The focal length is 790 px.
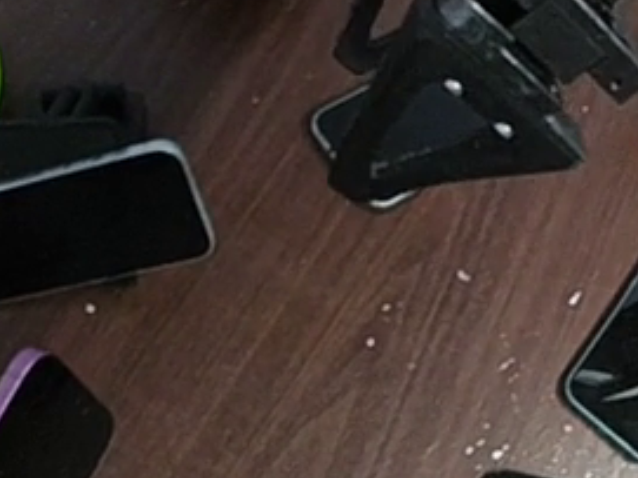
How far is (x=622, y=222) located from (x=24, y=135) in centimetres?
34.9

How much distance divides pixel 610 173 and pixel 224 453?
293 millimetres

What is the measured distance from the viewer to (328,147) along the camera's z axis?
45.5cm

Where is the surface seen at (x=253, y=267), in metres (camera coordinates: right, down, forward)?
(-0.036, 0.015, 0.433)

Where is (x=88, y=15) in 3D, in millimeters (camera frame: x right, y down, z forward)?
(-150, -147, 490)

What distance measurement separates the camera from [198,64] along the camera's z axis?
0.48m

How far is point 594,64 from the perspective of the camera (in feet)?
0.68

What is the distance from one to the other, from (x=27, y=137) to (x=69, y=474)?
15.9 cm

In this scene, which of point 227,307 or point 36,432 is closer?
point 36,432

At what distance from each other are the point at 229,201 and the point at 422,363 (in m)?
0.14

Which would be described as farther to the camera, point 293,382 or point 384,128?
point 293,382

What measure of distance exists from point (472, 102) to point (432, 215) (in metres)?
0.24

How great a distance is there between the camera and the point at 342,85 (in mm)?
487

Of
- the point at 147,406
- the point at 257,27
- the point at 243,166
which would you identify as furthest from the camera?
the point at 257,27

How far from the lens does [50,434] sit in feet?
0.83

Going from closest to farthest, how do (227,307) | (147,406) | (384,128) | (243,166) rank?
(384,128) < (147,406) < (227,307) < (243,166)

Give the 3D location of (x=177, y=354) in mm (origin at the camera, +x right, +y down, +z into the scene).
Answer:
(-74, 61, 409)

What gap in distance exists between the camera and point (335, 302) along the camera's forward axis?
1.407 feet

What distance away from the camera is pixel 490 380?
42.0 cm

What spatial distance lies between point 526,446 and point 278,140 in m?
0.23

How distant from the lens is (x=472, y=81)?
202 mm

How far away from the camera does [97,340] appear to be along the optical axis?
40.7 centimetres
